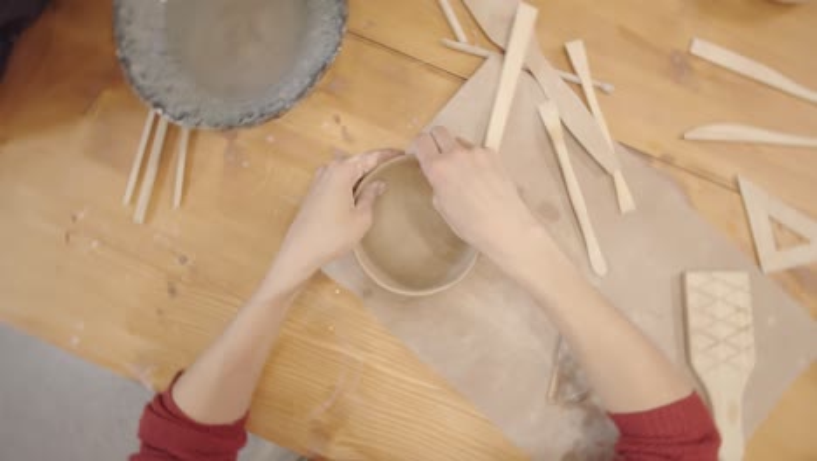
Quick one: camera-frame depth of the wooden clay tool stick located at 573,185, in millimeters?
665 mm
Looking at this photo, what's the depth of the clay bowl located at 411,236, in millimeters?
651 mm
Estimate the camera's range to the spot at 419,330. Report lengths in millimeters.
650 mm
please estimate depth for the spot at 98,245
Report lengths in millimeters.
652 mm
